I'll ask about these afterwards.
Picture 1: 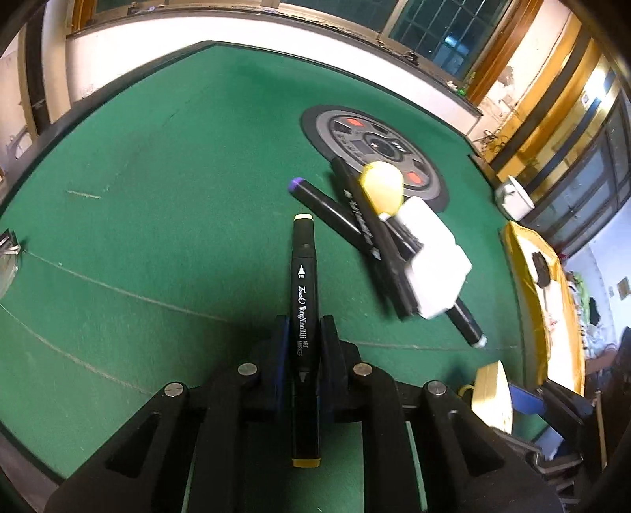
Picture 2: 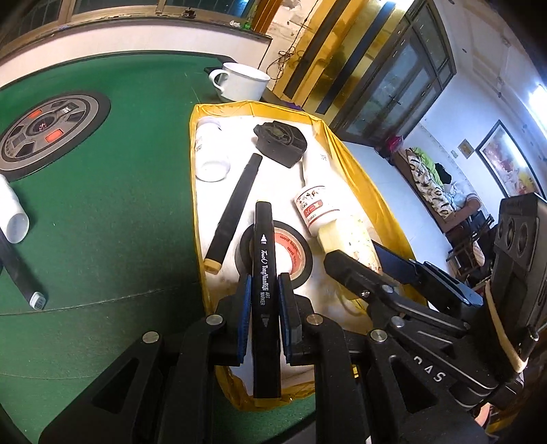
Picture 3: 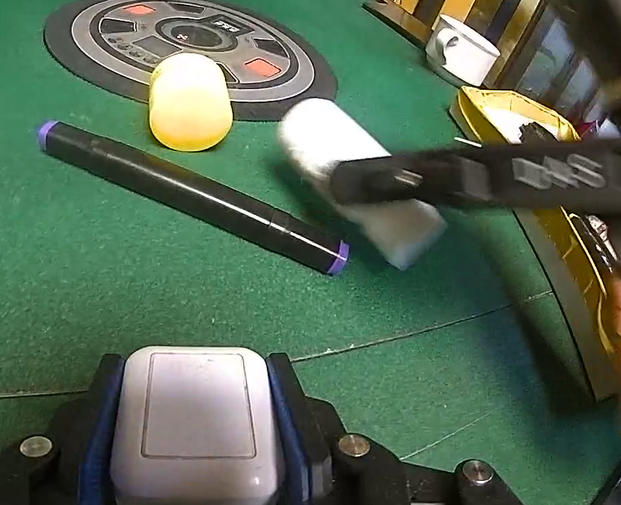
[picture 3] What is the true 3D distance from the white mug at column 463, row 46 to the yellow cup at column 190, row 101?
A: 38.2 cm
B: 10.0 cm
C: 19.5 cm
A
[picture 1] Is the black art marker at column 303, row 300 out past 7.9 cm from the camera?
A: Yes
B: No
A
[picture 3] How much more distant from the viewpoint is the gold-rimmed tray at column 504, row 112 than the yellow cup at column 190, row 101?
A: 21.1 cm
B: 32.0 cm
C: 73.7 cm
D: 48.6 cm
A
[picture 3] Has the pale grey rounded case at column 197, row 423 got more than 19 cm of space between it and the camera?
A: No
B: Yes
A
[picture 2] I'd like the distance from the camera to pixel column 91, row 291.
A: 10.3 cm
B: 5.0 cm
A
